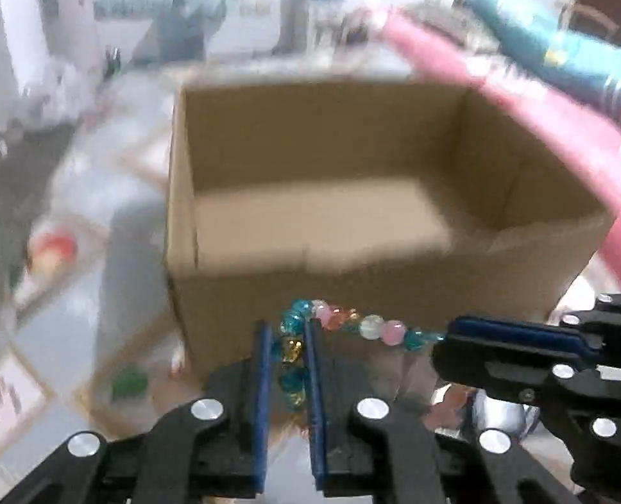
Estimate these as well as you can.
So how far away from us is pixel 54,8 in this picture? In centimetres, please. 143 centimetres
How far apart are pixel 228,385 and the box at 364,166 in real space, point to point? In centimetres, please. 35 centimetres
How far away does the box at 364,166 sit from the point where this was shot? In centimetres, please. 41 centimetres
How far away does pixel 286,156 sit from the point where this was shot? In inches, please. 15 inches
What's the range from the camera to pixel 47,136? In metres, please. 1.37 metres
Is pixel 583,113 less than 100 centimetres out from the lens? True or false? true
